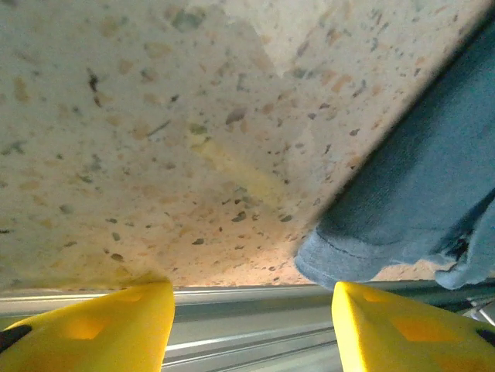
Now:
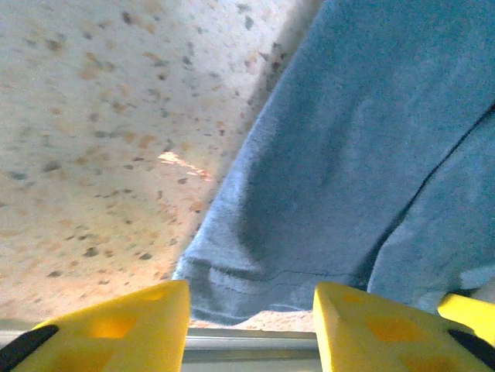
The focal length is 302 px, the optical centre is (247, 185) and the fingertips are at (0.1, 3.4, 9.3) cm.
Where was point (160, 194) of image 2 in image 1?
[328, 148]
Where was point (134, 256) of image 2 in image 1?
[276, 219]
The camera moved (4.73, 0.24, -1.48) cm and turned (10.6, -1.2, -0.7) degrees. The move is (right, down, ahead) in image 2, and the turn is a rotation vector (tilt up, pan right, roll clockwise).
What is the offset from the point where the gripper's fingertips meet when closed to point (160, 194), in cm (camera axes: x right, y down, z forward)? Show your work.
Same point in image 1: (328, 148)
Lens distortion: small
Without the rotation = (328, 148) rotated by (-10.6, 1.2, 0.7) degrees = (335, 205)
Disparity in x = 335 − 160 = 175 px
Pixels from centre = 335 − 247 = 88 px
Depth = (focal length × move right − pixels from centre × move ahead) ÷ disparity = (302 × 4.73 − 88 × (-1.48)) ÷ 175 = (1428.46 − (-130.24)) ÷ 175 = 1558.7 ÷ 175 = 8.9 cm
Right of the camera = (x − centre x) × depth ÷ focal length = (160 − 247) × 8.9 ÷ 302 = -2.6 cm
Down from the camera = (y − centre y) × depth ÷ focal length = (194 − 185) × 8.9 ÷ 302 = 0.3 cm
Offset = (right, down, depth) − fingertips = (-2.6, 0.3, 8.9) − (0.1, 3.4, 9.3) = (-2.7, -3.1, -0.4) cm
If I closed now, would that point be between the fingertips? no
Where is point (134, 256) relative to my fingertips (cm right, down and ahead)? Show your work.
Same point in image 1: (276, 219)
Lens distortion: small
Without the rotation = (276, 219) rotated by (-10.6, 1.2, 0.7) degrees = (283, 278)
Disparity in x = 283 − 134 = 149 px
Pixels from centre = 283 − 247 = 36 px
Depth = (focal length × move right − pixels from centre × move ahead) ÷ disparity = (302 × 4.73 − 36 × (-1.48)) ÷ 149 = (1428.46 − (-53.28)) ÷ 149 = 1481.74 ÷ 149 = 9.9 cm
Right of the camera = (x − centre x) × depth ÷ focal length = (134 − 247) × 9.9 ÷ 302 = -3.7 cm
Down from the camera = (y − centre y) × depth ÷ focal length = (256 − 185) × 9.9 ÷ 302 = 2.3 cm
Offset = (right, down, depth) − fingertips = (-3.7, 2.3, 9.9) − (0.1, 3.4, 9.3) = (-3.8, -1.1, 0.6) cm
If I closed now, would that point be between the fingertips? maybe
